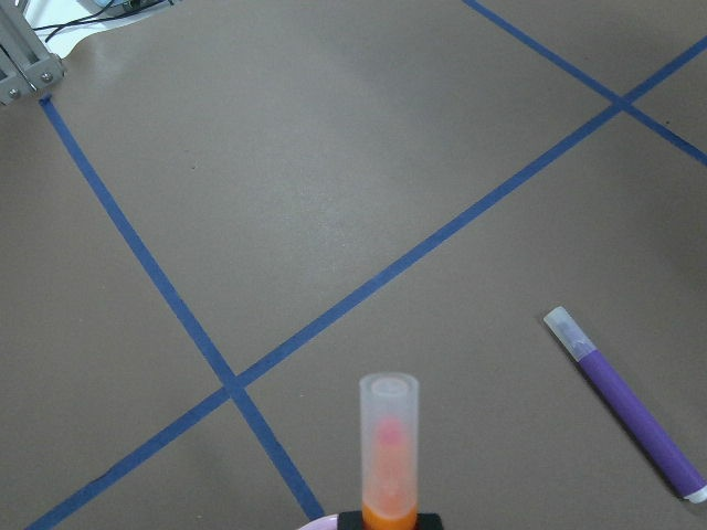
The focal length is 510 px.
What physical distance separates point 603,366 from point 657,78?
0.936 ft

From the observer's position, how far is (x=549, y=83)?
45.8 cm

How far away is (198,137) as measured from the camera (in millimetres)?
456

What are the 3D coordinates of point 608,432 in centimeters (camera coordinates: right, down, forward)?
(15.8, 10.2, 31.7)

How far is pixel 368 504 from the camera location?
14.6cm

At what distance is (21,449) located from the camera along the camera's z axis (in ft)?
1.107

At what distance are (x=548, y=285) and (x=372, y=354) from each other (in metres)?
0.135

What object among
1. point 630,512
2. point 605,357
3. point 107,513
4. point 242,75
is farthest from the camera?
point 242,75

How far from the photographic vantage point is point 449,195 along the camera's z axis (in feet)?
1.340

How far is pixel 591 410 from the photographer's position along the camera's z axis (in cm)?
32.4

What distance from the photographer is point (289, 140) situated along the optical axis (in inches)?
17.62

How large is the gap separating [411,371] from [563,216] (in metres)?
0.170

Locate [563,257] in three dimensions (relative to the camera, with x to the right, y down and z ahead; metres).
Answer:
(0.154, -0.007, 0.375)

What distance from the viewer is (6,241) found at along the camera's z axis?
1.372 feet

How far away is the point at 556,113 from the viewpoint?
0.441 metres

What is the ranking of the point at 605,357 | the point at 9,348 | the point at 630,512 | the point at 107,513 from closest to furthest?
the point at 630,512
the point at 107,513
the point at 605,357
the point at 9,348

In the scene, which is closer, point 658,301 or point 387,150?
point 658,301

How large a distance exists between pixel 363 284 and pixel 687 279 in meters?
0.228

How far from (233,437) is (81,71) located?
0.403 meters

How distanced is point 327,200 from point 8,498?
11.69 inches

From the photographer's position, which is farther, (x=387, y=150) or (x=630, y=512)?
(x=387, y=150)

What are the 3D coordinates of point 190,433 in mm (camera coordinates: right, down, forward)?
(-106, 109, 335)

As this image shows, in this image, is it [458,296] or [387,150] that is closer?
[458,296]
